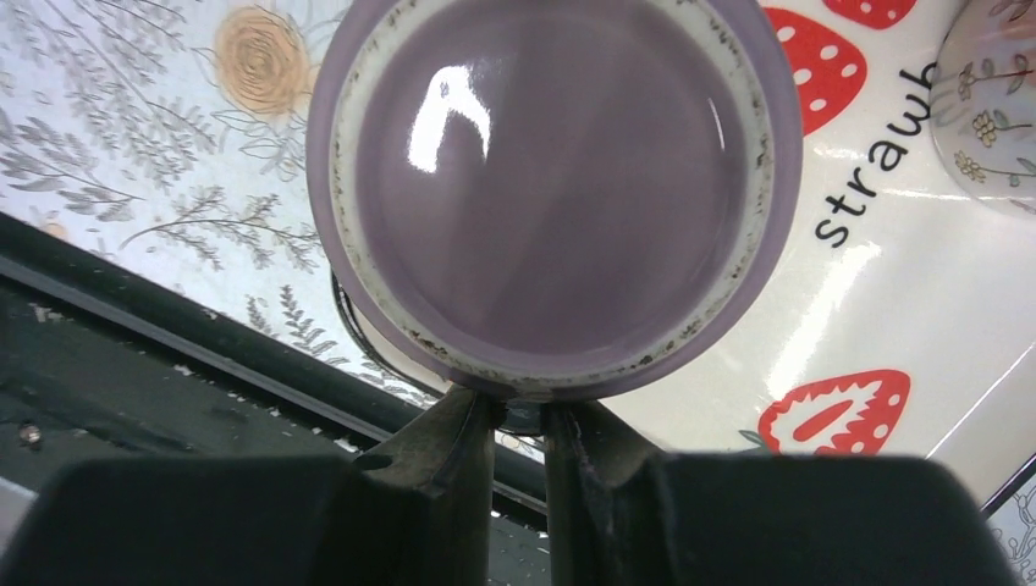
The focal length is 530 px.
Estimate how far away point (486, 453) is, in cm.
9.2
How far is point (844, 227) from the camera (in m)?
0.186
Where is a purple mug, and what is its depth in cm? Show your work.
Pixel: (549, 194)
Endpoints: (312, 199), (795, 199)
Size in pixels = 795 − 312 = 483 px
Physical size ≈ 8.2 cm
Depth = focal length × physical size / size in pixels = 530 × 8.2 / 483 = 9.0 cm
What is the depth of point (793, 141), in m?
0.084
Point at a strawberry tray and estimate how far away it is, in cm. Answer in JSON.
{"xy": [904, 282], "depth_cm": 18.8}
